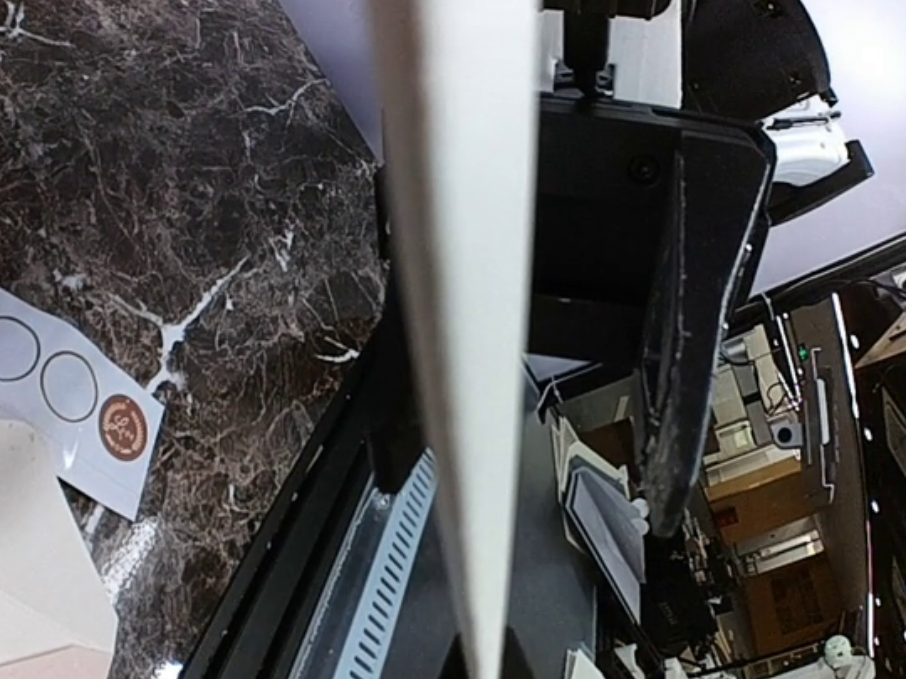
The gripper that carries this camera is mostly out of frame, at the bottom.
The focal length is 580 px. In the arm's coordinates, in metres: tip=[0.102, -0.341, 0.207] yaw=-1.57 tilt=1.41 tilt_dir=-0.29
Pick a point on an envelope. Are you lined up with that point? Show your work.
Envelope: pixel (34, 621)
Where the gripper would land if it went straight down: (53, 670)
Error right in the image ~ -0.014 m
Error up in the image ~ 0.016 m
Image right, in the arm's axes = (cos(yaw), sin(yaw)) = (cos(-1.57), sin(-1.57)) = (0.001, -1.000)
Image up, in the arm's axes = (-sin(yaw), cos(yaw)) = (1.000, 0.001)
Move = error right * image right + error up * image up = -0.014 * (0.001, -1.000) + 0.016 * (1.000, 0.001) = (0.016, 0.014) m
Target = tip + move = (0.102, -0.341) + (0.016, 0.014) = (0.118, -0.327) m
Length of the move = sqrt(0.016**2 + 0.014**2) = 0.021 m
Lined up (within 0.02 m)? 0.021 >= 0.02, so no
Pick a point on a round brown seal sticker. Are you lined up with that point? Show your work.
Round brown seal sticker: pixel (123, 423)
Where the gripper would land if it went straight down: (53, 670)
Error right in the image ~ -0.011 m (measured parallel to the ground, though from here the point appears right of the landing spot)
Error up in the image ~ 0.122 m
Image right, in the arm's axes = (cos(yaw), sin(yaw)) = (cos(-1.57), sin(-1.57)) = (0.001, -1.000)
Image up, in the arm's axes = (-sin(yaw), cos(yaw)) = (1.000, 0.001)
Move = error right * image right + error up * image up = -0.011 * (0.001, -1.000) + 0.122 * (1.000, 0.001) = (0.122, 0.011) m
Target = tip + move = (0.102, -0.341) + (0.122, 0.011) = (0.224, -0.330) m
Length of the move = sqrt(0.122**2 + 0.011**2) = 0.122 m
Lined up (within 0.02 m)? 0.122 >= 0.02, so no
